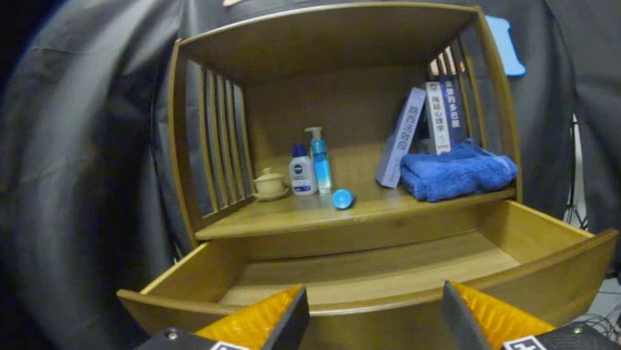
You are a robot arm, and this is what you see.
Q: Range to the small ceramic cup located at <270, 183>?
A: 0.630 meters
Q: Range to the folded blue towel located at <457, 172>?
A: 0.327 meters
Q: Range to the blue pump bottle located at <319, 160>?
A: 0.645 meters
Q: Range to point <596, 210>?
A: 0.608 meters
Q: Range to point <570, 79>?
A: 0.604 meters
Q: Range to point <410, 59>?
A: 0.625 meters
